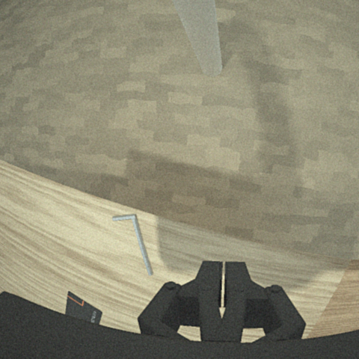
> Depth reading at the hex key at (138, 237)? Roughly is fine.
22 cm
> When you look at this photo, can you tell me which of the two, the card at (81, 309) or the spot at (76, 39), is positioned farther away from the camera that took it?
the spot at (76, 39)
> What's the distance to the spot at (299, 230) from the camera position? Roughly is fine.
100 cm
